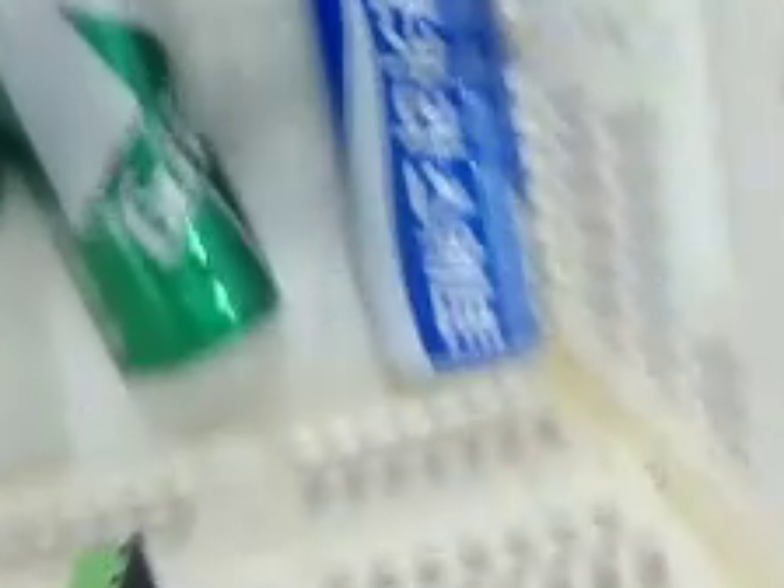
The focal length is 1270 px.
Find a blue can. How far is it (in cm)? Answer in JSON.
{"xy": [414, 138], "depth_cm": 33.5}
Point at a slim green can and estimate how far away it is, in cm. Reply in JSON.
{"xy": [124, 173], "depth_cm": 31.8}
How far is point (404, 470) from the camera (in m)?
0.348
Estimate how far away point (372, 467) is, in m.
0.354
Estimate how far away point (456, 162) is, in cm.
33.9
